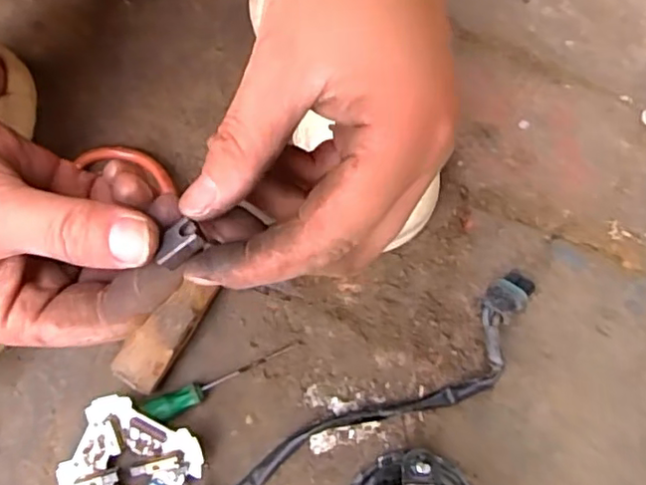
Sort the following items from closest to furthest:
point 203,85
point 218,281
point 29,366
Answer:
point 218,281
point 29,366
point 203,85

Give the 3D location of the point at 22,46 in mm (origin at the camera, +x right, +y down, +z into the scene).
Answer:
(-253, -165, 499)

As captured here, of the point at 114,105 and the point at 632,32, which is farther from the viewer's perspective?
the point at 632,32

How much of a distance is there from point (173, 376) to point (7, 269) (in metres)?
0.28

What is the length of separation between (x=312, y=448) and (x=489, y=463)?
132 mm

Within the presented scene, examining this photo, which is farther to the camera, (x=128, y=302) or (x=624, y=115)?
(x=624, y=115)

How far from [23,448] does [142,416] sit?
0.10 m

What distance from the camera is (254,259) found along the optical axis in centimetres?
18.4

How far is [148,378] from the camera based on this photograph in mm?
440

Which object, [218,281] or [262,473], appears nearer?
[218,281]

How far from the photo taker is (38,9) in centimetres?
51.0

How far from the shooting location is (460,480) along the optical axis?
1.538ft

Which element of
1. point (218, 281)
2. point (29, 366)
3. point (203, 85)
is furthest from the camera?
point (203, 85)

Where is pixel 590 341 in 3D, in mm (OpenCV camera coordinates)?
(207, 76, 502)

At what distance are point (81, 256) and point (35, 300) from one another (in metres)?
0.03

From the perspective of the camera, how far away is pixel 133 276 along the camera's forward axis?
20.6cm

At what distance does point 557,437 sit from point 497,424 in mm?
46

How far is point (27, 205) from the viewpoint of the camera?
19.0 centimetres

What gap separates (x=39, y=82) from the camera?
49.4 cm

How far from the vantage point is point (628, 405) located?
49.7cm

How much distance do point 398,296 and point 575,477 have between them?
183 millimetres

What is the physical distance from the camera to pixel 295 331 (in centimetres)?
48.2

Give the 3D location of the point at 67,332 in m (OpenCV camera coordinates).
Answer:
(-0.088, 0.031, 0.211)
